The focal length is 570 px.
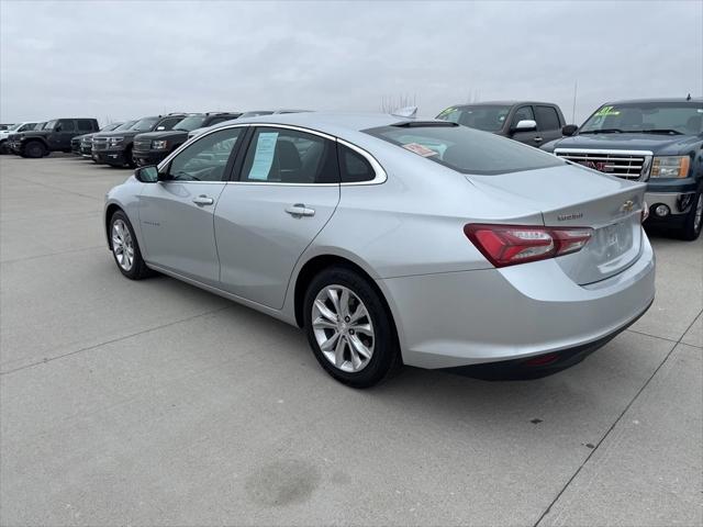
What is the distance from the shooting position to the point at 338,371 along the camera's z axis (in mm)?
3342

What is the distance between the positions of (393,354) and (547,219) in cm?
107

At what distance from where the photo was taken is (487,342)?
267cm

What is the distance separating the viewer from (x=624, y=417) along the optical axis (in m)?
3.01

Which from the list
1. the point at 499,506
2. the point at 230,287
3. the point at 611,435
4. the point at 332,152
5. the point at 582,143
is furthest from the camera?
the point at 582,143

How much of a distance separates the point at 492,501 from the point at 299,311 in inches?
66.2

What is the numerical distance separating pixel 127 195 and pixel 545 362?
4018 millimetres

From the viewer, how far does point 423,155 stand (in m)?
3.12

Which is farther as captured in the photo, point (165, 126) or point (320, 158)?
point (165, 126)

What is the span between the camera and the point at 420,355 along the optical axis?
288cm

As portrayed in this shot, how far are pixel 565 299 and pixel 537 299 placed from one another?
15cm

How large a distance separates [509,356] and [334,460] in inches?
37.5

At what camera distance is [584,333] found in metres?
2.66

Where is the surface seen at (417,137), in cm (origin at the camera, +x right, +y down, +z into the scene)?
(40, -77, 346)

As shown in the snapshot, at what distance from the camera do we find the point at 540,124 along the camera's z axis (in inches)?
414

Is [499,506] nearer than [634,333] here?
Yes

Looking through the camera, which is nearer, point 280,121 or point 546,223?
point 546,223

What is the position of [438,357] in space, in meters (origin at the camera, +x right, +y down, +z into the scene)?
(0.43, 0.47, 2.82)

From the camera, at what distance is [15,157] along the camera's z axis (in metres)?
28.2

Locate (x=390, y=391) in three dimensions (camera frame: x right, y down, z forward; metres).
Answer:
(0.23, 0.75, 3.31)

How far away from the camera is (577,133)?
8.07 meters

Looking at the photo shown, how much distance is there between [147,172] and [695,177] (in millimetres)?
5916

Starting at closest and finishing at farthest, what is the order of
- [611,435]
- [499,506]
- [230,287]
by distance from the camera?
[499,506], [611,435], [230,287]
